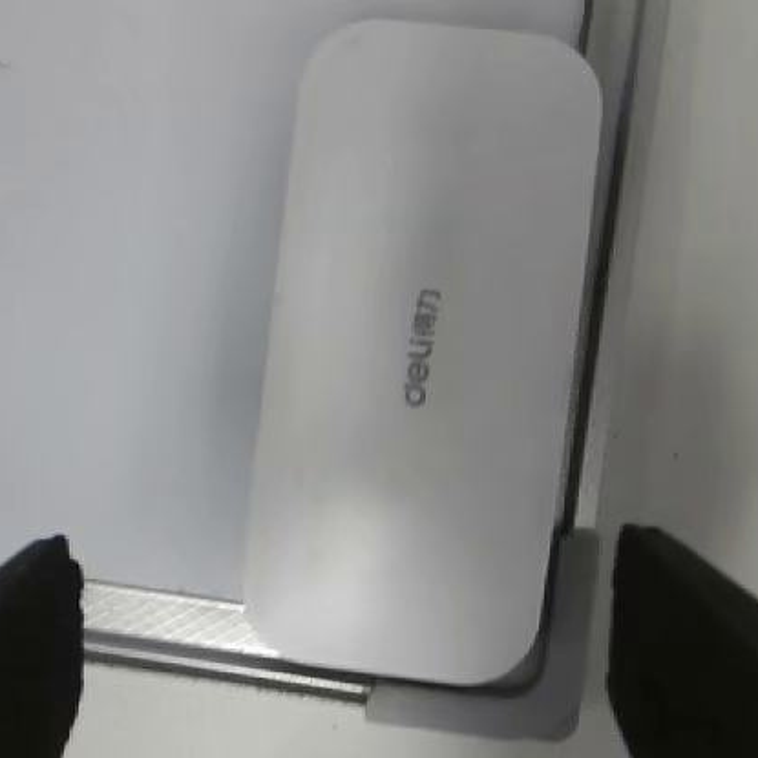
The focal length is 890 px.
**Q: in the gripper's frame, how should the end effector translate to align with the eraser at pixel (421, 349)? Answer in a sentence.**
Slide 0.018 m right and 0.005 m up.

**Work out how far the gripper fingertips are from the grey corner cap at pixel (567, 680). Answer in a sentence.**
Distance is 0.102 m.

**gripper pushed 0.04 m where it points... still short of the eraser at pixel (421, 349)? (yes/no)**
yes

